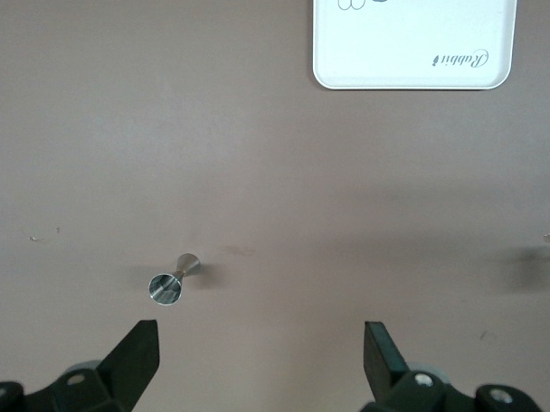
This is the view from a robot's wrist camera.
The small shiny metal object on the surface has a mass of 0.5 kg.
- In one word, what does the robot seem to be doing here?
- Grasping
- How far from the camera would you say the jigger @ (x=172, y=280) is (inches)?
- Around 20.8 inches.
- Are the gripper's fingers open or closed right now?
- The gripper is open, with its two black fingers wide apart.
- Could you estimate how far pixel (x=353, y=299) is from the camera (inches)?
- Around 23.9 inches.
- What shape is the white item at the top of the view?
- It looks like a rectangle with rounded corners, partly cut off by the edge of the photo.
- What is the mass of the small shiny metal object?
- 0.5 kg
